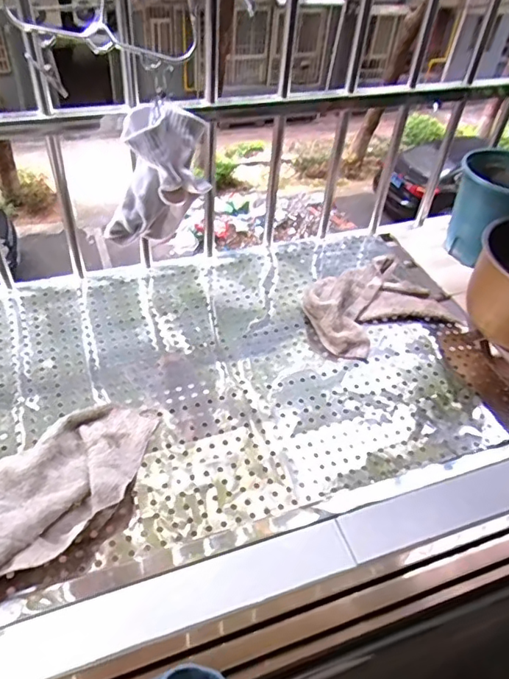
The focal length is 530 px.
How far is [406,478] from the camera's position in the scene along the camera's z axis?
0.68 m

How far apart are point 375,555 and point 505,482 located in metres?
0.21

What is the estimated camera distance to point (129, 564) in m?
0.57

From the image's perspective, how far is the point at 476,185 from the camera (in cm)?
87.6

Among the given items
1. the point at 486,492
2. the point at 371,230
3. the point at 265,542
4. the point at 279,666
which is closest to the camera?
the point at 279,666

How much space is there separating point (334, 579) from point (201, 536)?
6.17 inches

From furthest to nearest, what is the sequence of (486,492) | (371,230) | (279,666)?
(371,230) > (486,492) > (279,666)

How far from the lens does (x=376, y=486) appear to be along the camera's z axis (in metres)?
0.67

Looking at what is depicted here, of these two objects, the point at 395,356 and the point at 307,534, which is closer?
the point at 307,534

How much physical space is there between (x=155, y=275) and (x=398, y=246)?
0.46 metres

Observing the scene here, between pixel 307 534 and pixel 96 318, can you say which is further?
pixel 96 318

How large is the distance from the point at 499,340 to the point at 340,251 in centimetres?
32.4

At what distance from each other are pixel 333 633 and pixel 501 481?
29.7 cm

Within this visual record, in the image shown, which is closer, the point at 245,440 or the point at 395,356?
the point at 245,440

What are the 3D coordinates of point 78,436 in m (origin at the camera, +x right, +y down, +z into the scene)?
(-0.225, 0.123, 0.671)

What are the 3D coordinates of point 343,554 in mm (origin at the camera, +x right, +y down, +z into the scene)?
(102, 246, 601)

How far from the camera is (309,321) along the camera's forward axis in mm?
860

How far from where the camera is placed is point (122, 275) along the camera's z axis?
0.91 m

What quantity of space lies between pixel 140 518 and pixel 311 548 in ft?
0.66

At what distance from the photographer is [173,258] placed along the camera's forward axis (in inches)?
37.21

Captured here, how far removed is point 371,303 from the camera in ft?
2.88

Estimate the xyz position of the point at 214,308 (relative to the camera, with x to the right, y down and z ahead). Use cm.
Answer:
(-6.7, -5.2, 87.9)

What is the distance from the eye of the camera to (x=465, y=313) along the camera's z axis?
2.978 feet
